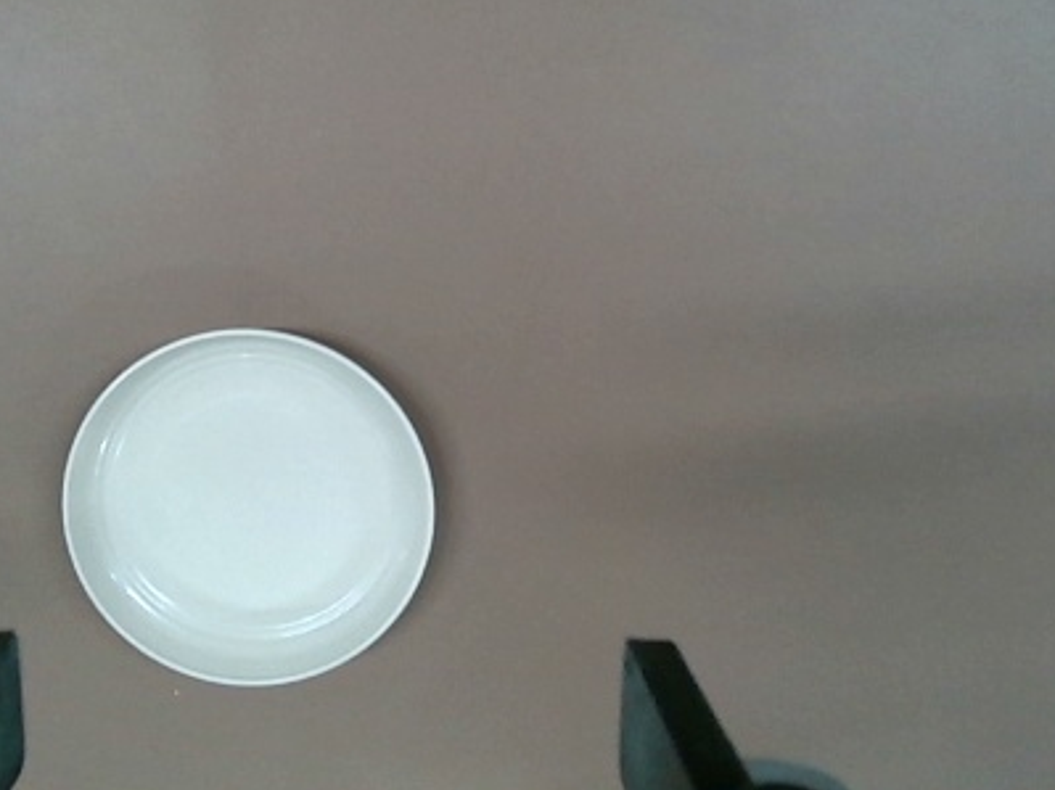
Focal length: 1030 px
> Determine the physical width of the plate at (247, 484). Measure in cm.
The plate at (247, 484): about 19.7 cm.
